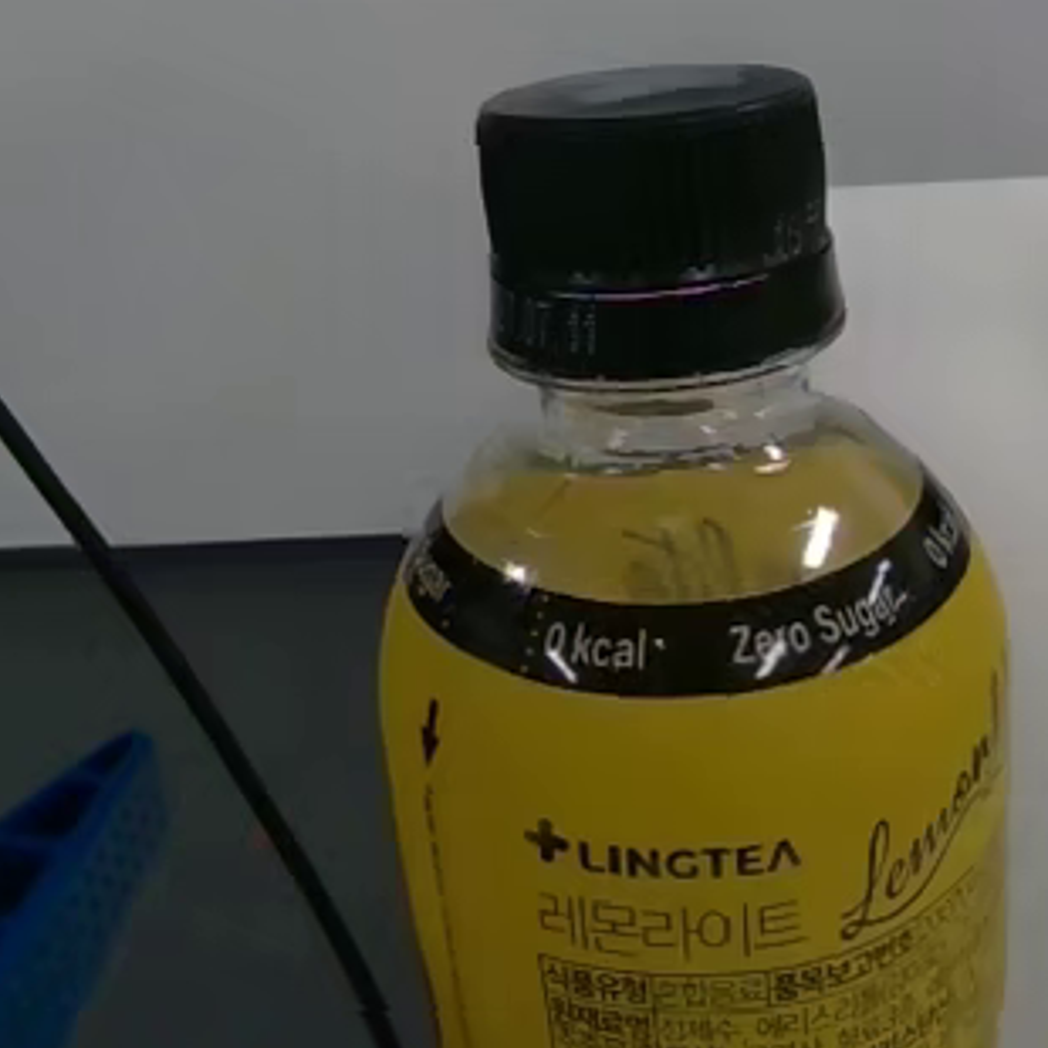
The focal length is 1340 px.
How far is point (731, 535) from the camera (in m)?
0.111
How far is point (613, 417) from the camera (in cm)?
11.2
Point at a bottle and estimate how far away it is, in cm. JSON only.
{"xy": [691, 806], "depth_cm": 10.6}
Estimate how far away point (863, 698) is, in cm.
10.9
